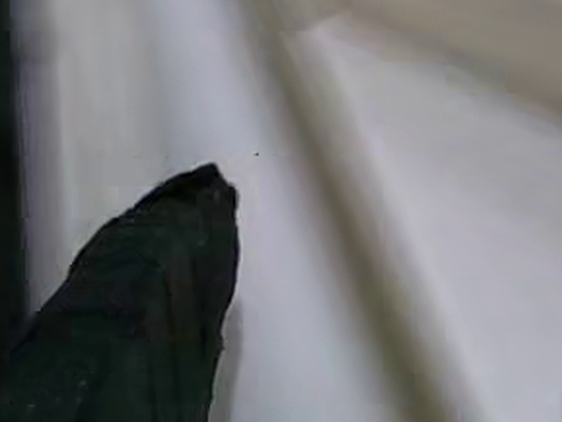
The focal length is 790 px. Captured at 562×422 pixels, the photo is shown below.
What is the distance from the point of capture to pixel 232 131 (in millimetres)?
170

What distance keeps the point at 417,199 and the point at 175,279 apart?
0.079 m

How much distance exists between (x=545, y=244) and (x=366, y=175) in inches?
1.53

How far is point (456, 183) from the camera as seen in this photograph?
155mm

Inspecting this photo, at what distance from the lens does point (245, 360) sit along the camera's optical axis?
0.124 m

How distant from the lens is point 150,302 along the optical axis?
7.7 cm

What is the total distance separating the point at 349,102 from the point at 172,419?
105 mm

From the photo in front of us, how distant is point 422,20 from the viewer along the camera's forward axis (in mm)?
184

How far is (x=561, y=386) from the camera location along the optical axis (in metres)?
0.120

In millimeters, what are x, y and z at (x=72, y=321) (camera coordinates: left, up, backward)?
(18, -10, -73)

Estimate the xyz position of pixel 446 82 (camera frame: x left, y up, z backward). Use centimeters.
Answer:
(-3.7, 2.9, -17.3)

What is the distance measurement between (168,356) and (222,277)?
0.022 m

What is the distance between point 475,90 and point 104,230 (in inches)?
4.13

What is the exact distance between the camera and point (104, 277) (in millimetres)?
79

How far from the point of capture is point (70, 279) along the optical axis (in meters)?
0.080

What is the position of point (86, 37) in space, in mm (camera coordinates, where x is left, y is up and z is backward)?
(50, 44, -203)

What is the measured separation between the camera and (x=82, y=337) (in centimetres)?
7.1
